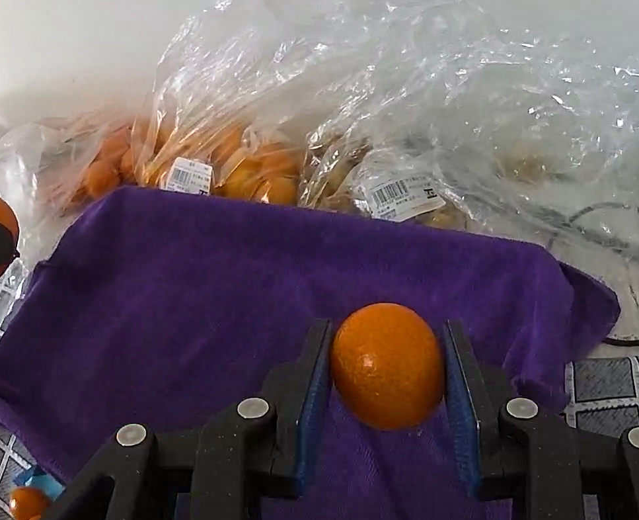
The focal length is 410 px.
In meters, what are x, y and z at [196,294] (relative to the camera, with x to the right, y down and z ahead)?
(-0.084, 0.024, 0.268)

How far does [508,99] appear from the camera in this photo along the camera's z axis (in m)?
0.24

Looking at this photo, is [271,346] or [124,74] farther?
[124,74]

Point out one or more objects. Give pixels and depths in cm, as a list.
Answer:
- purple towel (221, 300): 26.1 cm

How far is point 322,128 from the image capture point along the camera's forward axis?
0.32m

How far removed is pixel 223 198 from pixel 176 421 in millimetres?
152

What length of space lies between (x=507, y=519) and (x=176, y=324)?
0.22m

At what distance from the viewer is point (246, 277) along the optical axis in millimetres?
271

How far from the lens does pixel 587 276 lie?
199 millimetres

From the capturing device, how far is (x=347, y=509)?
0.16 m

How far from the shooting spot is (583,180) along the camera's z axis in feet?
0.85

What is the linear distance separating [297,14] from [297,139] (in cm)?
10.3

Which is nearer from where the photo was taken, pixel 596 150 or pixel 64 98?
pixel 596 150

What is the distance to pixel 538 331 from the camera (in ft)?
0.59

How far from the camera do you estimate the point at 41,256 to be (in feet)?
0.94

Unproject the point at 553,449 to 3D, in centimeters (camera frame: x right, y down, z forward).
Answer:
(4.1, 3.6, 6.0)

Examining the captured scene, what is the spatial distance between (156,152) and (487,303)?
12.17 inches

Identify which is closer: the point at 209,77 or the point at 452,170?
the point at 452,170
